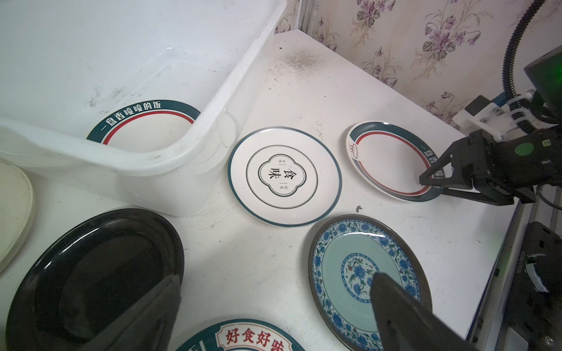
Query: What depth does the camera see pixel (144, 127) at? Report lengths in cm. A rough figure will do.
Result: 33
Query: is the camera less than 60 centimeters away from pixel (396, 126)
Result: yes
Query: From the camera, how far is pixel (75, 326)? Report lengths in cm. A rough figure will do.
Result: 19
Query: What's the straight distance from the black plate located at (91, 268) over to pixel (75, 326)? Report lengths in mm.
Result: 50
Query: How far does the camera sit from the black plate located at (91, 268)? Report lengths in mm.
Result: 218
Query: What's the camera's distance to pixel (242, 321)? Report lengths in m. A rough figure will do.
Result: 0.20
